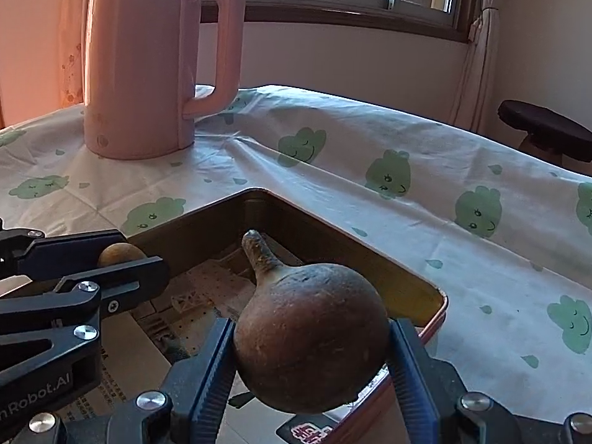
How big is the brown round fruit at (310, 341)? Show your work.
Actual size ≈ 4.3 cm
Edges: (305, 413), (317, 263)
Apparent size = √((317 − 305)² + (413 − 263)²) = 150 px
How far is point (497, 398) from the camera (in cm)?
18.0
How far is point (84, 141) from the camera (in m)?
0.40
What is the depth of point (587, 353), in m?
0.21
